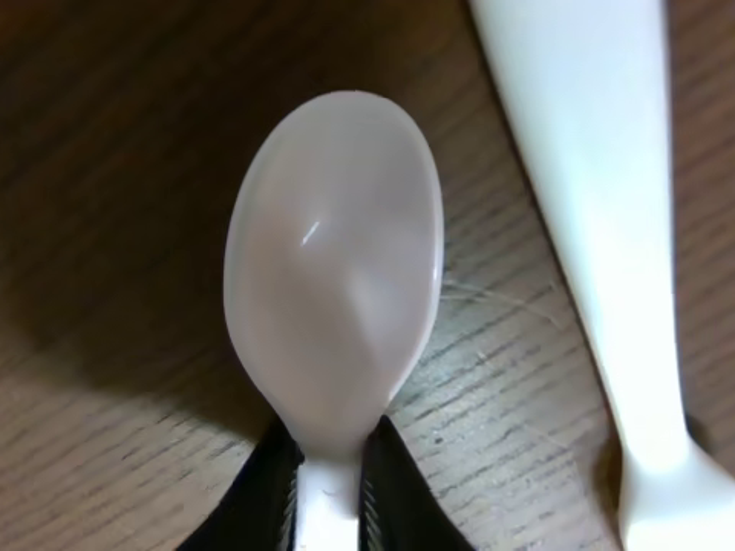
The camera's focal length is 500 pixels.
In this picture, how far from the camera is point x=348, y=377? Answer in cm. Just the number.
8.6
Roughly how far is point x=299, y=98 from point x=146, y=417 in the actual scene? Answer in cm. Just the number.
6.3
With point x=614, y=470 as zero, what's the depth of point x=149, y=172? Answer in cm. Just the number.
-4.1
